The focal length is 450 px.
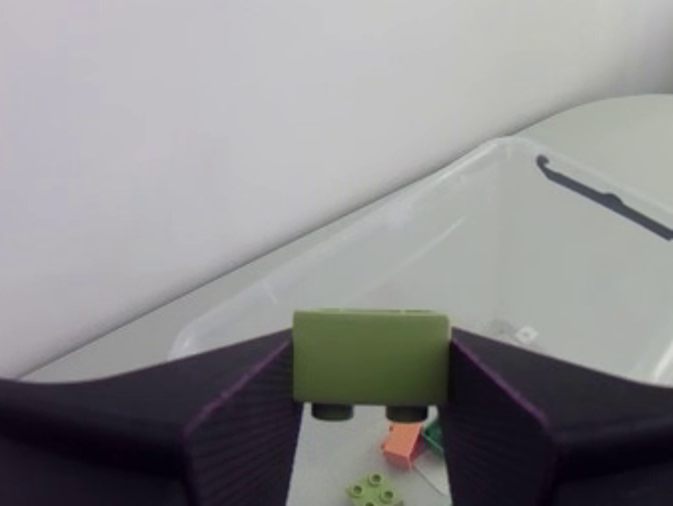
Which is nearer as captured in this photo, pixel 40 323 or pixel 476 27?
pixel 40 323

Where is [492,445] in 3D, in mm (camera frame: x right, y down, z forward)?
(23, 30, 63)

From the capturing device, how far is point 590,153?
0.56 meters

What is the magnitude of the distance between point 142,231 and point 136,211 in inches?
0.98

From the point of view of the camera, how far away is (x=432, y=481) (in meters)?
0.31

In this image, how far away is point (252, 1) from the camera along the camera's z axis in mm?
374

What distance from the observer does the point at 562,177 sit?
28.8 centimetres

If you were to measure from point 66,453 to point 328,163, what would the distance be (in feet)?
1.64

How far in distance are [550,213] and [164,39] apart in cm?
35.9

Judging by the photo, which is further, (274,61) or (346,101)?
(346,101)

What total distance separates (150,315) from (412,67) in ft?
1.39

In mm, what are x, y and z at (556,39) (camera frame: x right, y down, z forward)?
(339, -329, 587)

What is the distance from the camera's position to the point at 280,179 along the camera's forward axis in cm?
50.3

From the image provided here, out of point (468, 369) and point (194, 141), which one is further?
point (194, 141)

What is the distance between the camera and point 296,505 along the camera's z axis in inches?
12.42

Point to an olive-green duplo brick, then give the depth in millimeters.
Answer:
[372, 351], 95 millimeters

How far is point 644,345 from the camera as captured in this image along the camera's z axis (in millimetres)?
284

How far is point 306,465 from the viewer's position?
0.34 m
